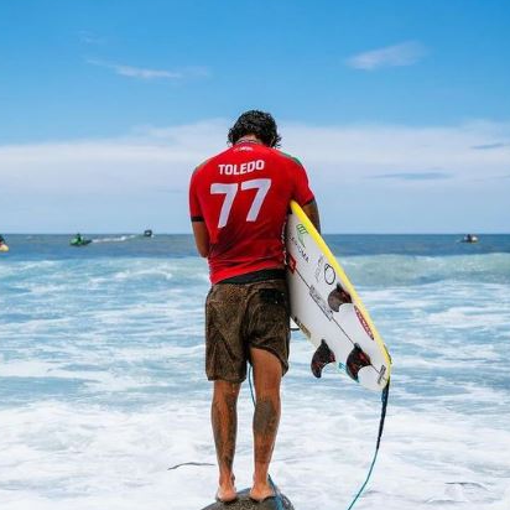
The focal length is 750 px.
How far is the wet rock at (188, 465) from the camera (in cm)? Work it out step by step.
Opposite edges: (168, 468), (213, 463)
Physical span ≈ 33.4 cm
Span in the image = sqrt((213 - 168)^2 + (468 - 463)^2) = 45 px
Depth = focal length * physical span / span in the image = 750 * 33.4 / 45 = 556.7 cm
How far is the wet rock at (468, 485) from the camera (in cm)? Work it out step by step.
Opposite edges: (445, 483), (485, 486)
Physical span ≈ 26.9 cm
Span in the image = sqrt((485 - 445)^2 + (486 - 483)^2) = 40 px
Depth = focal length * physical span / span in the image = 750 * 26.9 / 40 = 504.4 cm
